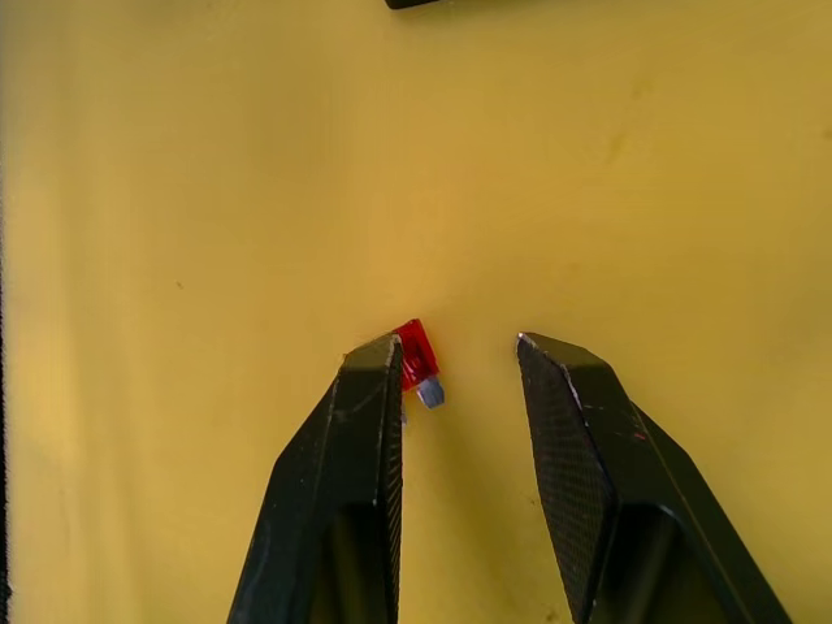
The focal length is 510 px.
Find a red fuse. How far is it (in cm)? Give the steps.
Position in the image: (420, 369)
Edges: (409, 321), (426, 405)
Span in the image = √((426 − 409)² + (405 − 321)²) = 86 px
Real span ≈ 1.8 cm
Depth = focal length × real span / span in the image = 510 × 1.8 / 86 = 10.7 cm
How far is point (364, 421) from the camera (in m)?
0.07
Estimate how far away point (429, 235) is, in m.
0.11
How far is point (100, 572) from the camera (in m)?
0.14
